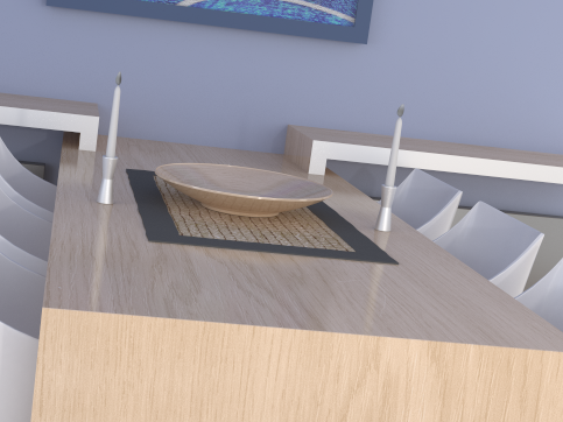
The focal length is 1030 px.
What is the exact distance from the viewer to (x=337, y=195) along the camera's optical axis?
11.0 ft

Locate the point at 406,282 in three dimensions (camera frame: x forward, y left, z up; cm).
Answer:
(229, -27, -16)

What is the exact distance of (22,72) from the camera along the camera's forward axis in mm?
3910

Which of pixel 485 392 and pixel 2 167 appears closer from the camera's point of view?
pixel 485 392

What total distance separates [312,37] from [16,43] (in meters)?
1.14

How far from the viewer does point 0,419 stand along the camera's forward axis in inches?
75.7

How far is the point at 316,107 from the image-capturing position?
416cm

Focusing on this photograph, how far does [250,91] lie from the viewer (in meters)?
4.10

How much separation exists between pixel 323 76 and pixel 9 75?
1.23 m

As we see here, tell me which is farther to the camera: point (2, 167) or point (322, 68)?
point (322, 68)

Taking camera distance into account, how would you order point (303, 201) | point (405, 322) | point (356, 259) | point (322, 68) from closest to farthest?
point (405, 322) < point (356, 259) < point (303, 201) < point (322, 68)

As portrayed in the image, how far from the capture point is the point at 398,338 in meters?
1.87

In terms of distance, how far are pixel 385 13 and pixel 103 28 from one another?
112 cm

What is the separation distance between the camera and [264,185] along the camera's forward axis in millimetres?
3024

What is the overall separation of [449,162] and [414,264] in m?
1.39

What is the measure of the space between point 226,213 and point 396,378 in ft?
3.26

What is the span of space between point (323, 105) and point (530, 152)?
0.88m

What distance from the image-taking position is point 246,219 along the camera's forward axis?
2728 millimetres

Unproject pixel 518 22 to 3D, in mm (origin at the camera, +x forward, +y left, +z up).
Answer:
(4247, -950, 761)

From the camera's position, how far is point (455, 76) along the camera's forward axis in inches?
167

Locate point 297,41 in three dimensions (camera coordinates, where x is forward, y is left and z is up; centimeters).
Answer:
(409, -6, 67)

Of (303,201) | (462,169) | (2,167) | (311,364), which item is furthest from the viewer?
(462,169)
